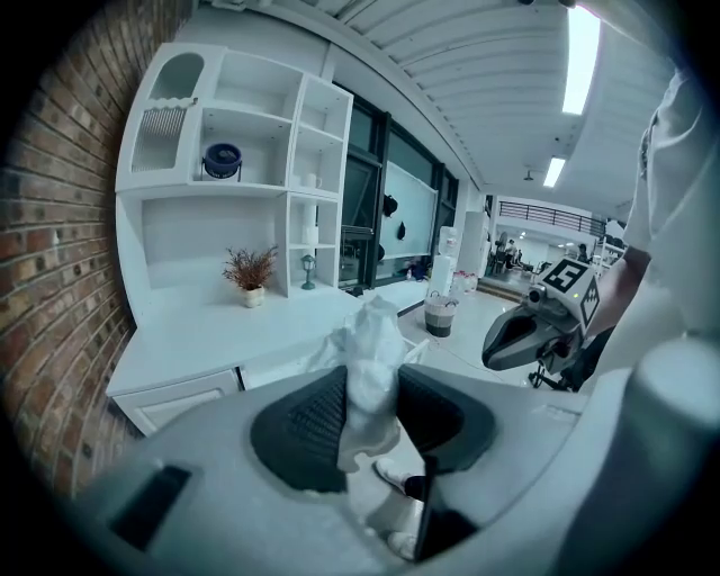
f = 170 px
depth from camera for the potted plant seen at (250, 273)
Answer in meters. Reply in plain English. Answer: Close to 0.625 m.
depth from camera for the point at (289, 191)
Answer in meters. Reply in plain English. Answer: Close to 0.661 m.
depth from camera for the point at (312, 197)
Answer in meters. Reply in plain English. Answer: Close to 0.744 m.
